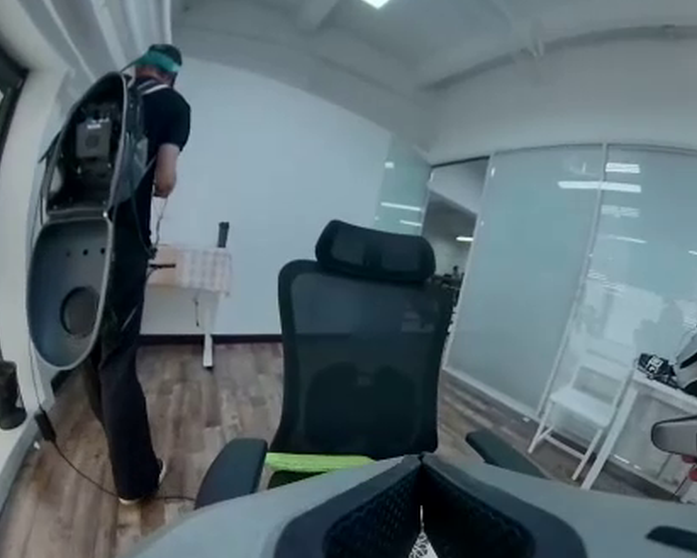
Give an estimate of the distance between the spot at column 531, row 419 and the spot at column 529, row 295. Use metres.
Best guess: 1.063 metres.

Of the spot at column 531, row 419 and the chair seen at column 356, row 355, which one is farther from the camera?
The spot at column 531, row 419 is further away.

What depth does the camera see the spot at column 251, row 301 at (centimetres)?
It's roughly 244.9 centimetres from the lens.

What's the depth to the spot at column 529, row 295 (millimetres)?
1792 millimetres or so.

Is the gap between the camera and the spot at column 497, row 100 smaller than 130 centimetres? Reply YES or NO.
NO

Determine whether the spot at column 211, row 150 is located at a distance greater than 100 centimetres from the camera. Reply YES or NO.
YES

